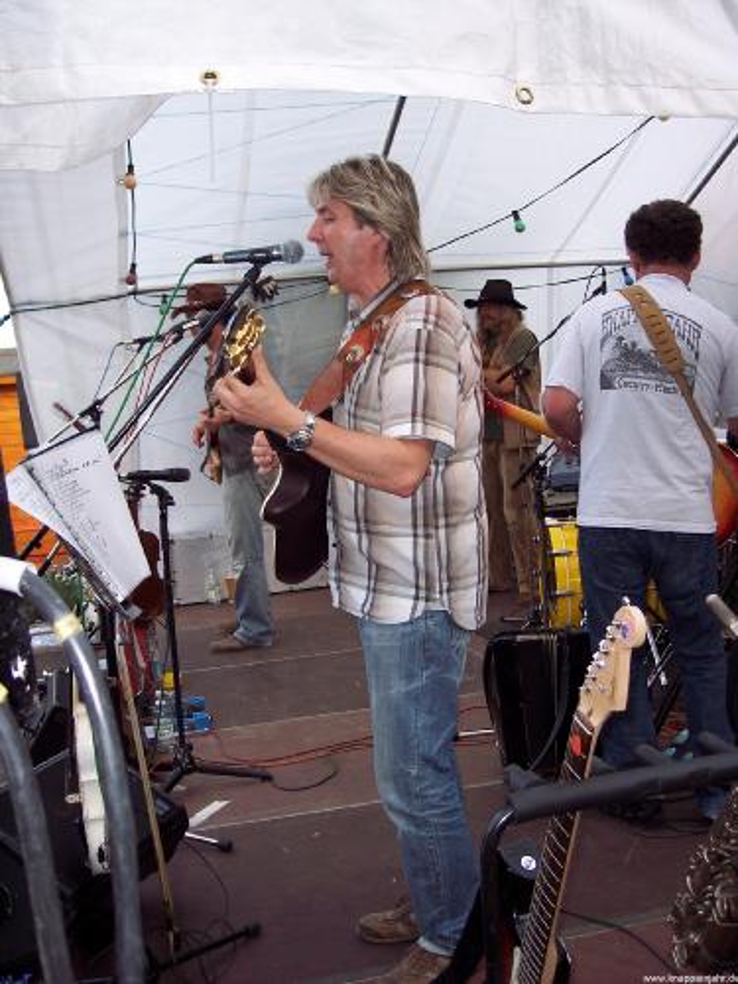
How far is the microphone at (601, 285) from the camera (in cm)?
580.0
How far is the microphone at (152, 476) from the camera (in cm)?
362.0
